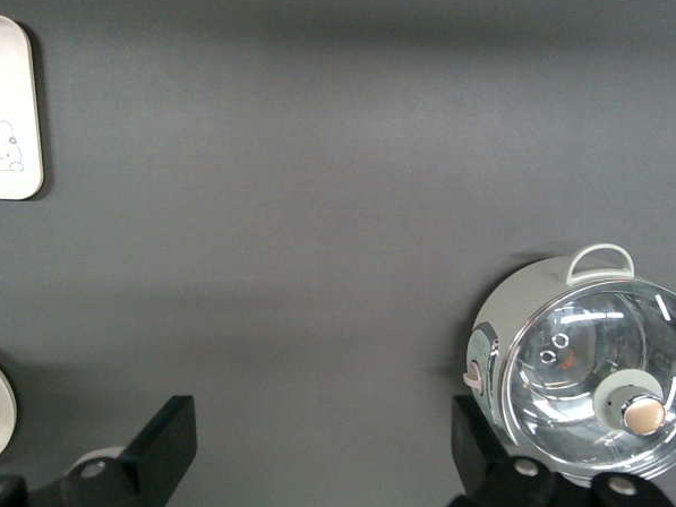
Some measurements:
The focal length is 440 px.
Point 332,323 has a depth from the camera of 59.7 cm.
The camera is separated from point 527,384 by 51.0 cm.
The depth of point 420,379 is 61.0 cm.
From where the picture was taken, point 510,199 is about 56.1 cm away.
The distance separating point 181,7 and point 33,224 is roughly 34.2 cm.
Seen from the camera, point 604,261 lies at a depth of 53.0 cm.
